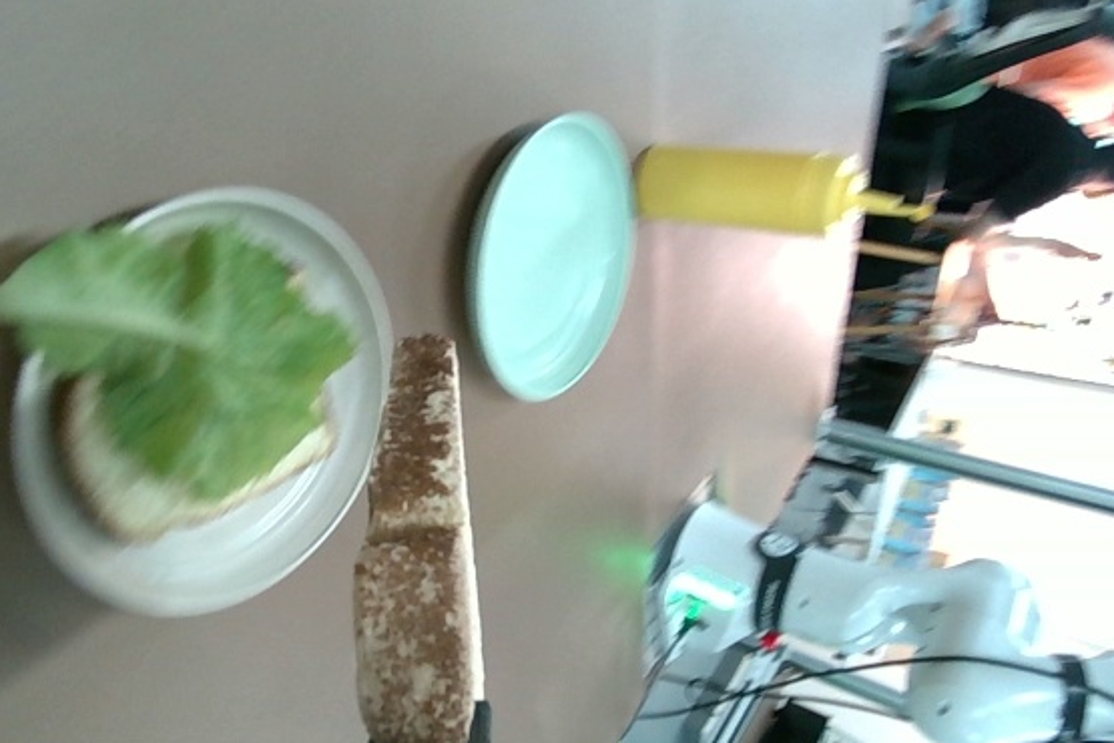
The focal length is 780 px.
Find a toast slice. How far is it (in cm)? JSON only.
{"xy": [137, 505], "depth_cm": 34.6}
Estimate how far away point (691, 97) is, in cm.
72.3
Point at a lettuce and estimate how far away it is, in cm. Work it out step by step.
Location: (211, 358)
Endpoints: (73, 233), (295, 443)
Size in pixels = sqrt((295 - 73)^2 + (443 - 233)^2) = 306 px
Physical size ≈ 12.9 cm
Depth = focal length * physical size / size in pixels = 780 * 12.9 / 306 = 32.9 cm
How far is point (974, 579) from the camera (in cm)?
85.9
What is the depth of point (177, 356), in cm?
31.4
